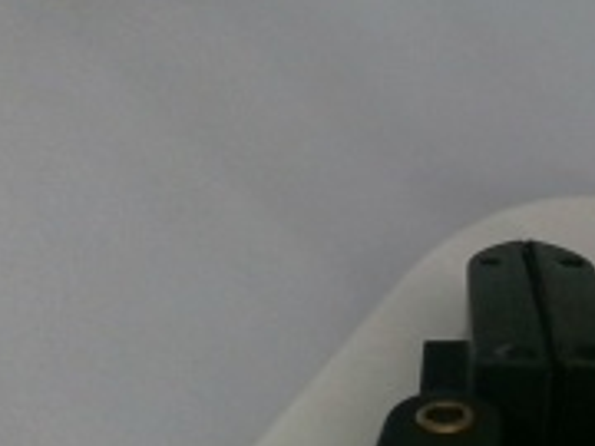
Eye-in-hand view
The depth of the surface at (157, 186) is 15.3 centimetres.
Between the surface at (176, 295) and the surface at (530, 8), the nearer to the camera turns out to be the surface at (176, 295).
Given the surface at (147, 87) and the surface at (566, 325), the farther one from the lens is the surface at (147, 87).
